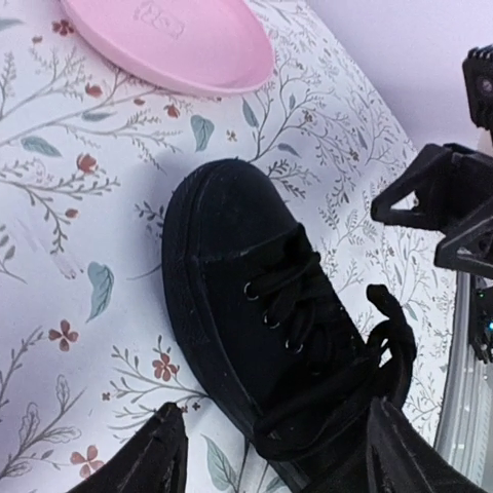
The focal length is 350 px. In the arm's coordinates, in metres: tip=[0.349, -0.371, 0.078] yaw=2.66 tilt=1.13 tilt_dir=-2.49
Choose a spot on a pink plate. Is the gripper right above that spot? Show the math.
Pink plate: pixel (190, 46)
Going straight down, the gripper lands at: (164, 414)
Gap right in the image: about -0.031 m, ignoring height (the point only appears right of the landing spot because of the viewpoint)
Gap up in the image: about 0.257 m
Image right, in the arm's axes = (cos(yaw), sin(yaw)) = (cos(2.66), sin(2.66)) = (-0.886, 0.463)
Image up, in the arm's axes = (-sin(yaw), cos(yaw)) = (-0.463, -0.886)
Move = gap right * image right + gap up * image up = -0.031 * (-0.886, 0.463) + 0.257 * (-0.463, -0.886) = (-0.092, -0.242) m
Target = tip + move = (0.349, -0.371) + (-0.092, -0.242) = (0.257, -0.613) m
Length of the move = sqrt((-0.092)^2 + (-0.242)^2) = 0.259 m
Lined up (within 0.02 m)? 0.259 >= 0.02, so no
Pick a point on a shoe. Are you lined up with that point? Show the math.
Shoe: pixel (268, 338)
Going straight down, the gripper lands at: (164, 414)
Gap right in the image: about 0.031 m
Gap up in the image: about 0.038 m
Image right, in the arm's axes = (cos(yaw), sin(yaw)) = (cos(2.66), sin(2.66)) = (-0.886, 0.463)
Image up, in the arm's axes = (-sin(yaw), cos(yaw)) = (-0.463, -0.886)
Move = gap right * image right + gap up * image up = 0.031 * (-0.886, 0.463) + 0.038 * (-0.463, -0.886) = (-0.045, -0.019) m
Target = tip + move = (0.349, -0.371) + (-0.045, -0.019) = (0.304, -0.390) m
Length of the move = sqrt((-0.045)^2 + (-0.019)^2) = 0.049 m
Lined up (within 0.02 m)? 0.049 >= 0.02, so no
